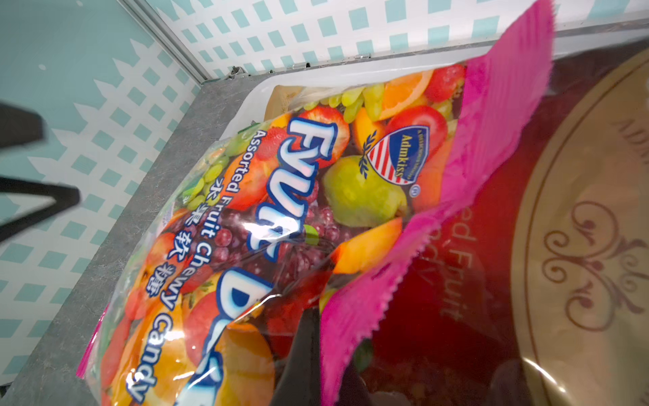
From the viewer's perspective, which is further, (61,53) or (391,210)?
(61,53)

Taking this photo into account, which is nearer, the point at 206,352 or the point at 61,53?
the point at 206,352

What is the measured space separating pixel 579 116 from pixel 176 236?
185 millimetres

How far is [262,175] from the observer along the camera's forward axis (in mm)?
132

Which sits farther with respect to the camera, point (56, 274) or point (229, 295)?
point (56, 274)

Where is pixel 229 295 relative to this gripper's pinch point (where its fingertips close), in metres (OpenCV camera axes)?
(-0.044, -0.007, 0.014)

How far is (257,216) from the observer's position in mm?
124

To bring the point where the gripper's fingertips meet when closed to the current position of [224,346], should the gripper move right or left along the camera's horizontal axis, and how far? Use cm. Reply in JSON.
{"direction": "left", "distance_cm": 4.3}

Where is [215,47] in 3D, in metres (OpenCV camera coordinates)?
(-0.253, -0.337, 0.549)

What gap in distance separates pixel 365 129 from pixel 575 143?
0.078 m

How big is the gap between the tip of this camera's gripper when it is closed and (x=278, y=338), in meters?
0.020

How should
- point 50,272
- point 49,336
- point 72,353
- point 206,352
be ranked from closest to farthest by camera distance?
1. point 206,352
2. point 72,353
3. point 49,336
4. point 50,272

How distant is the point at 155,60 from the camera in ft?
1.855

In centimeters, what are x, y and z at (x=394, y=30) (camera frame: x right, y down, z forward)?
(12.3, -25.7, 37.5)

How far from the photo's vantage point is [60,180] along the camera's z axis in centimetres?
45.3

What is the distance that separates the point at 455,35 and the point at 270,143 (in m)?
0.377

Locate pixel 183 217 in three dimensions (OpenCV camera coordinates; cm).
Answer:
(-8.3, 1.1, 13.8)

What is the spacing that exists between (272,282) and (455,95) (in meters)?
0.118

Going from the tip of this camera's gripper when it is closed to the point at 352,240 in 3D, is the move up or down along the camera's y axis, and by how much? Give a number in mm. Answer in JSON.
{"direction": "up", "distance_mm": 32}

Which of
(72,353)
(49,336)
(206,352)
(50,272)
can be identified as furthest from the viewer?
(50,272)

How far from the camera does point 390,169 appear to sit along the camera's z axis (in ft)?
0.357

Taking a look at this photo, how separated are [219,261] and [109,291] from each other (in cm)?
44.1

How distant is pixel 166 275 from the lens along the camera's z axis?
4.80 inches

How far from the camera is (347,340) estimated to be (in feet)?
0.215

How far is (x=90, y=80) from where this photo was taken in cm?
47.2

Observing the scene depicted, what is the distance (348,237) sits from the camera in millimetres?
110

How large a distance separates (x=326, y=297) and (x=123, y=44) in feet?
2.318
